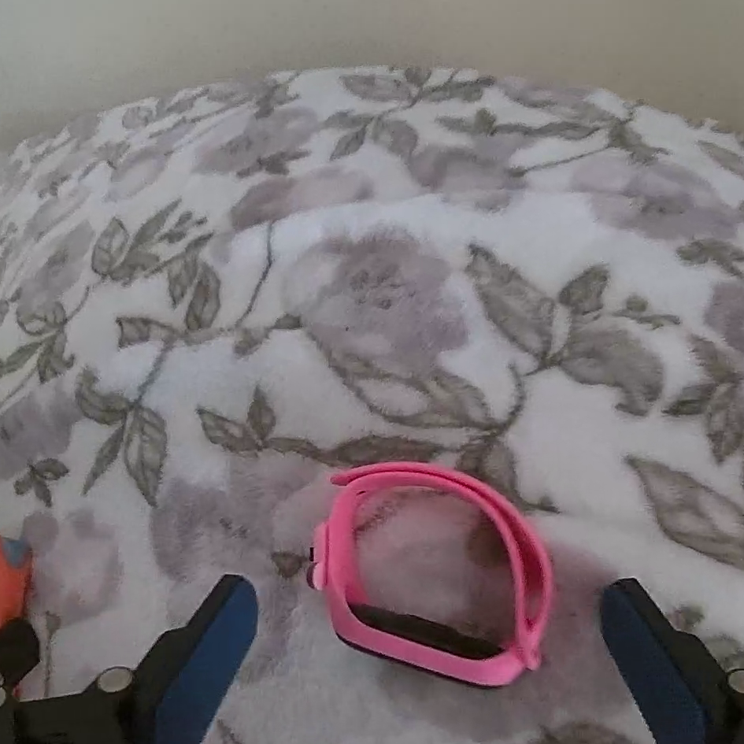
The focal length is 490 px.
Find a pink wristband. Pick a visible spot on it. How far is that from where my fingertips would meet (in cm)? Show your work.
Where the fingertips would meet: at (429, 578), depth ≈ 12.9 cm
Pink wristband: at (418, 642), depth ≈ 10.9 cm
Ahead = object depth − fingertip depth = 10.9 − 12.9 = -2.0 cm
Right of the fingertips ≈ -0.3 cm
Down from the fingertips ≈ 1.0 cm
Distance = √(ahead² + right² + down²) = √((-2.0)² + (-0.3)² + 1.0²) = 2.3 cm
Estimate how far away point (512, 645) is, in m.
0.106
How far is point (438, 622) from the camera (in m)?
0.122
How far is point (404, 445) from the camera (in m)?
0.144
